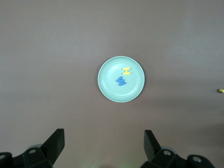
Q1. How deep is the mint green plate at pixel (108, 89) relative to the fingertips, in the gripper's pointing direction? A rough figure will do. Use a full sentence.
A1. The mint green plate at pixel (108, 89) lies ahead of the gripper tips, along the gripper axis, by 0.45 meters.

